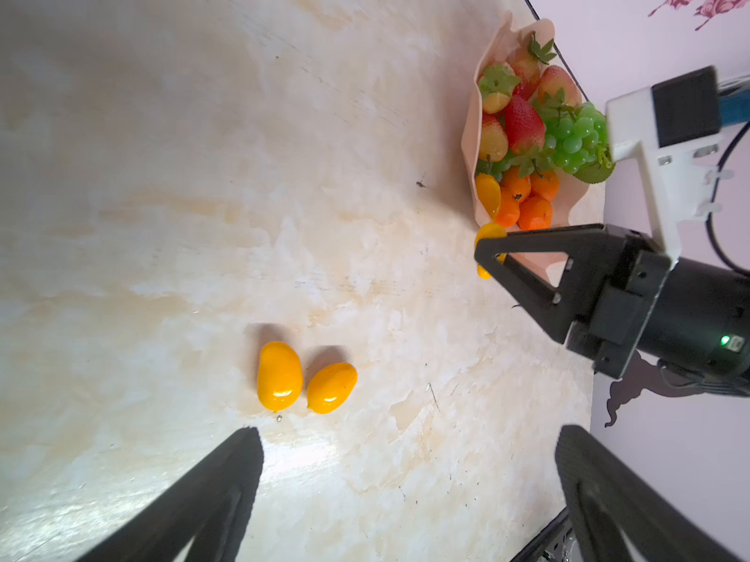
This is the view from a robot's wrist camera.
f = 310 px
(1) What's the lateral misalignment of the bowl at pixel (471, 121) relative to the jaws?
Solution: 0.056 metres right
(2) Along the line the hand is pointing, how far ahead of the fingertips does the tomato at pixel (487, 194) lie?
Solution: 0.224 metres
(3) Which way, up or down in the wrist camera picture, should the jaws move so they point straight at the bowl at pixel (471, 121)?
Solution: up
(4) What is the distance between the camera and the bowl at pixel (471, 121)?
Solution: 0.261 metres
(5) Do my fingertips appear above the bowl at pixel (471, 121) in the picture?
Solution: no
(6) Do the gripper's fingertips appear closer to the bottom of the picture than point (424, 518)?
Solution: no
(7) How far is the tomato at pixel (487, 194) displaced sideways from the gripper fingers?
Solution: 0.077 metres right
